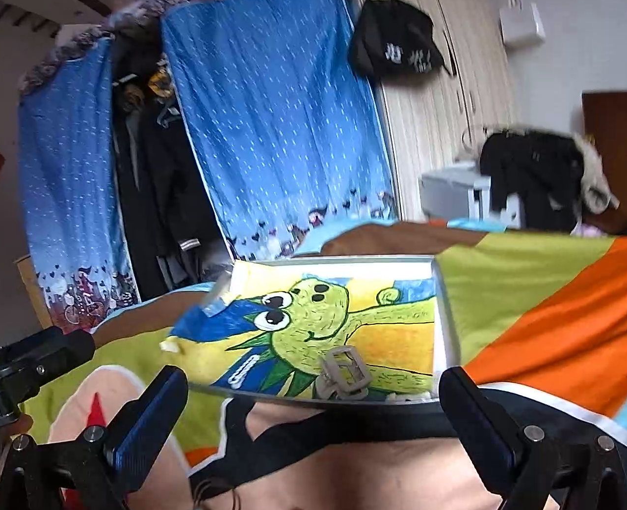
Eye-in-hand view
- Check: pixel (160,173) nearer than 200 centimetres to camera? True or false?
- true
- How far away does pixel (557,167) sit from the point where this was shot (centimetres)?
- 62.2 centimetres
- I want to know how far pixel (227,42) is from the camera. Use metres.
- 0.887 metres
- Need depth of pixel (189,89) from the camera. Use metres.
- 0.905 metres
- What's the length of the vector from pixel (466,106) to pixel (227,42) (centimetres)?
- 96.4 centimetres
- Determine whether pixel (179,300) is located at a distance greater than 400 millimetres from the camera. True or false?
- true
